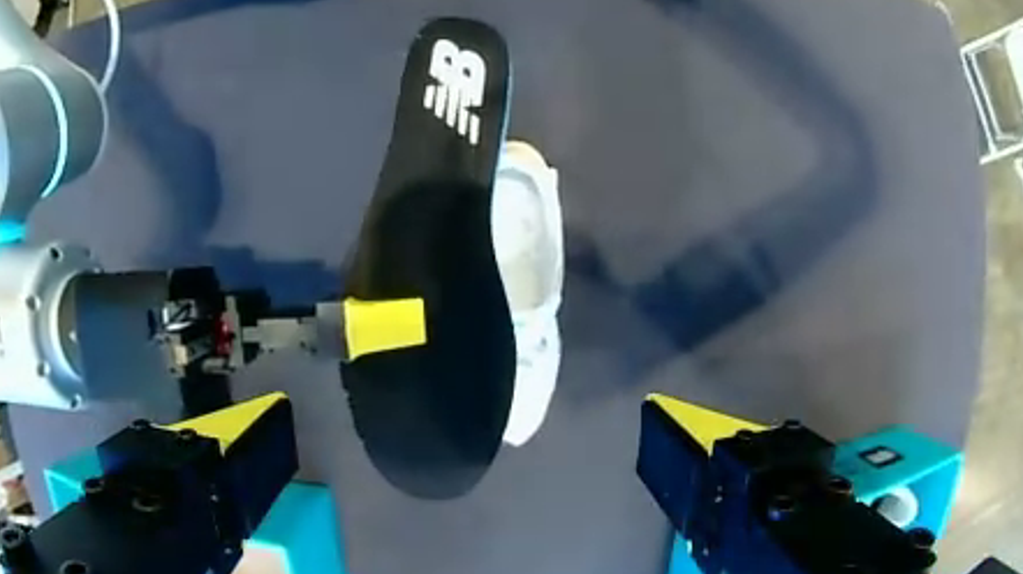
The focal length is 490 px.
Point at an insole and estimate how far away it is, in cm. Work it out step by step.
Location: (440, 276)
Edges: (352, 258), (496, 258)
Size in pixels = 496 - 352 = 144 px
True size ≈ 6.9 cm
Distance from the camera = focal length × true size / size in pixels = 490 × 6.9 / 144 = 23.5 cm
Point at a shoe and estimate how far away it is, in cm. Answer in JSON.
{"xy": [540, 258], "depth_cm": 41.4}
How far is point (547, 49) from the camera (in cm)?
51.3
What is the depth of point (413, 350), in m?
0.229
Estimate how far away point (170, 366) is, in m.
0.178
